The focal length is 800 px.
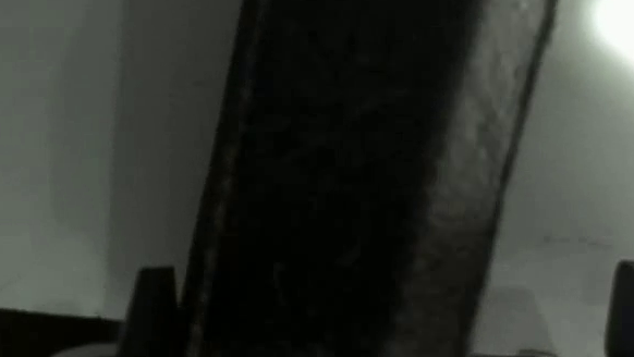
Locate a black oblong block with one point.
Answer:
[365, 124]

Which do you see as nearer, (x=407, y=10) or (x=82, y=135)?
(x=407, y=10)

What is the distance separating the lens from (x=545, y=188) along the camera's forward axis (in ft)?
0.605

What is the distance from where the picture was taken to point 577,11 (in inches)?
7.41

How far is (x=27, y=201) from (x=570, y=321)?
5.05 inches

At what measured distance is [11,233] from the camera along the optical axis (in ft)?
0.609

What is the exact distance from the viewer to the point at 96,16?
7.48 inches

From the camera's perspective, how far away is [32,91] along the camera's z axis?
0.189m

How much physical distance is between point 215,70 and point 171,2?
0.064ft

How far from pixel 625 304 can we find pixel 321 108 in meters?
0.075

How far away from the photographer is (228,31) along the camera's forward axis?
0.189 metres

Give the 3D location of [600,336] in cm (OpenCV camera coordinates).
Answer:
(6.3, 3.5, 18.2)

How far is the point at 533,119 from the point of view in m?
0.186

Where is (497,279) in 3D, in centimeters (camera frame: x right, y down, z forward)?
(4.0, 2.3, 18.3)

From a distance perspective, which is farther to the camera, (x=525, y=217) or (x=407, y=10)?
(x=525, y=217)

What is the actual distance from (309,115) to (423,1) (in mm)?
25

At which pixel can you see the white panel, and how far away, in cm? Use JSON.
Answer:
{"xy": [5, 177], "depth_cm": 18.7}

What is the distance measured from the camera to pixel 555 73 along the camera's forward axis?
0.612ft
